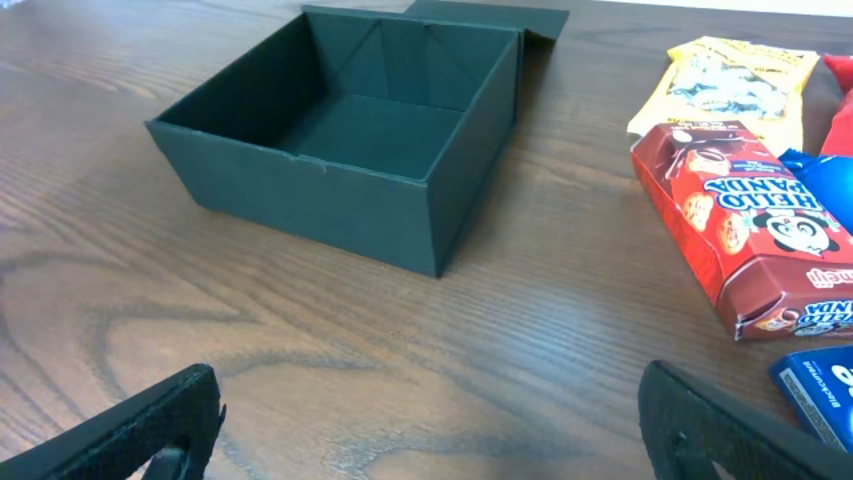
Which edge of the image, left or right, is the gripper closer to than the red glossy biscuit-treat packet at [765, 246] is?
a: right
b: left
b: left

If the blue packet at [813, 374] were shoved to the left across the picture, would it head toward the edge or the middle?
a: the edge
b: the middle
b: the middle

